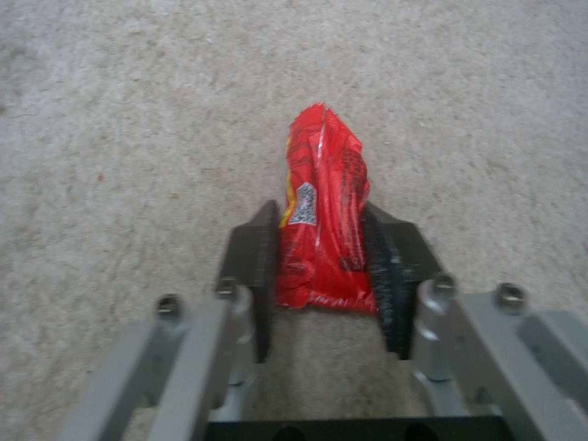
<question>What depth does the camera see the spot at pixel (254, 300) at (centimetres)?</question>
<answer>Roughly 9.0 centimetres from the viewpoint.</answer>
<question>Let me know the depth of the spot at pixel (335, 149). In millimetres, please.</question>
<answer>Somewhere near 128 millimetres.</answer>
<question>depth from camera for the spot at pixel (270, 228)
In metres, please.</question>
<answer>The depth is 0.111 metres.</answer>
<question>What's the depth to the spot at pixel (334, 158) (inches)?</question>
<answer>Roughly 4.9 inches.</answer>
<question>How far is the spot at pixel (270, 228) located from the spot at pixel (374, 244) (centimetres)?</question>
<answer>Roughly 3.8 centimetres.</answer>
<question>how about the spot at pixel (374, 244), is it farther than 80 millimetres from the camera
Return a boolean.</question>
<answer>true</answer>
